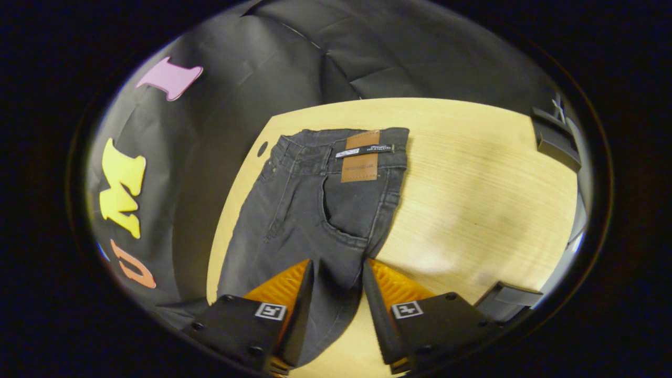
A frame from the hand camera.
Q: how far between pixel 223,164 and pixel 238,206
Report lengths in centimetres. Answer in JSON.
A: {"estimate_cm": 20.5}
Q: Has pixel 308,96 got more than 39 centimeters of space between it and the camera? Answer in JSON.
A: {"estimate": true}
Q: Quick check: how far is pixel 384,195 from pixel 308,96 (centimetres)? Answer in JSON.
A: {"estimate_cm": 62.2}
